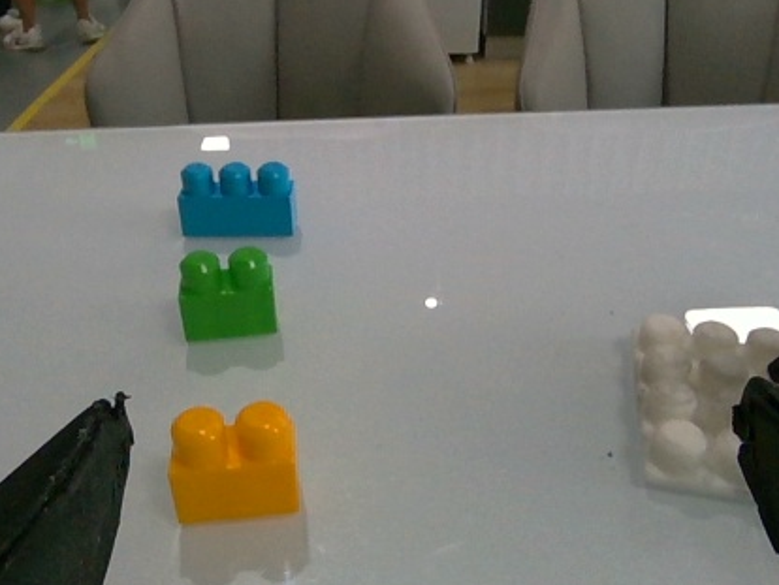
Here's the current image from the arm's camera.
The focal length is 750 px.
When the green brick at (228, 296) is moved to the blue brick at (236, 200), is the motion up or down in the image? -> Up
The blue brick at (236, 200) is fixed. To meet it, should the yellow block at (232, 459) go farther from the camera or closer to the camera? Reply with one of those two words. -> Farther
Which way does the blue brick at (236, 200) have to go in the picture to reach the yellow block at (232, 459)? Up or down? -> Down
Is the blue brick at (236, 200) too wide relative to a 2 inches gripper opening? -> Yep
